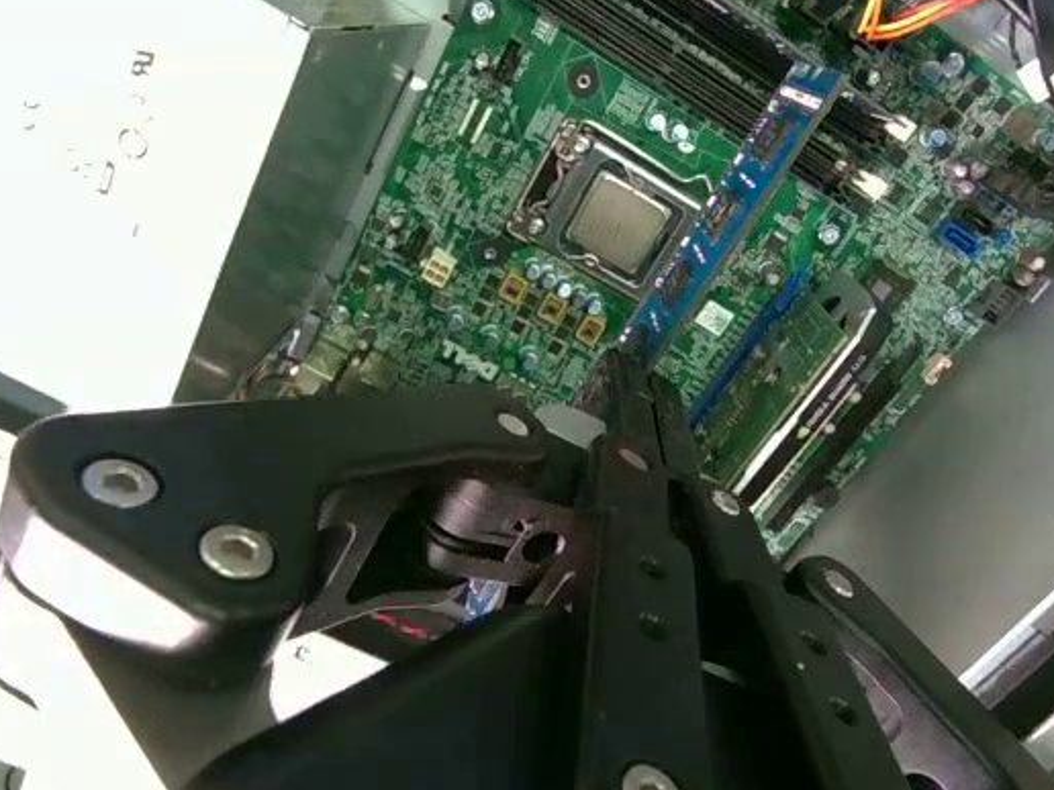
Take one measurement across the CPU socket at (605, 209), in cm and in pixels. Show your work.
True size ≈ 5.0 cm
Edge pixels: (575, 264), (639, 150)
Size in the image = √((639 − 575)² + (264 − 150)²) = 131 px
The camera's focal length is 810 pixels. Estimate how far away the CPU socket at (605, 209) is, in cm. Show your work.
Distance from the camera = focal length × true size ÷ size in the image = 810 × 5.0 ÷ 131 = 30.9 cm
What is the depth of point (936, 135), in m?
0.297
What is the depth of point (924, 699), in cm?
10.7
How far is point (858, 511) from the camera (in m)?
0.365
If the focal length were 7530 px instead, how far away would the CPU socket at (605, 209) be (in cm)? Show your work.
Distance from the camera = focal length × true size ÷ size in the image = 7530 × 5.0 ÷ 131 = 287.4 cm
